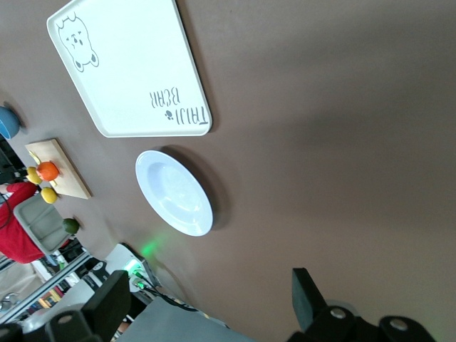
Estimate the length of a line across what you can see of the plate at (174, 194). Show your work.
True size ≈ 21.4 cm
Endpoints: (141, 154), (207, 232)
Apparent size = √((207 - 141)² + (232 - 154)²) = 102 px
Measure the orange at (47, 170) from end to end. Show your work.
True size ≈ 6.5 cm
Endpoints: (41, 177), (53, 165)
Apparent size = √((53 - 41)² + (177 - 165)²) = 17 px
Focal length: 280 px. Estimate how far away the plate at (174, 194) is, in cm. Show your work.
Distance = focal length × true size / apparent size = 280 × 21.4 / 102 = 58.7 cm
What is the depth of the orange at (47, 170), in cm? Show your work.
Distance = focal length × true size / apparent size = 280 × 6.5 / 17 = 107.1 cm
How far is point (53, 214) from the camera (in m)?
1.993
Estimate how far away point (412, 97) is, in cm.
27.6
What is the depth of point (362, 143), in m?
0.330
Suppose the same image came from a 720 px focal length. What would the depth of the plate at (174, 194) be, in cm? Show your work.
Distance = focal length × true size / apparent size = 720 × 21.4 / 102 = 151.1 cm
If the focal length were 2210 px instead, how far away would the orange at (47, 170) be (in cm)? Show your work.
Distance = focal length × true size / apparent size = 2210 × 6.5 / 17 = 845.0 cm
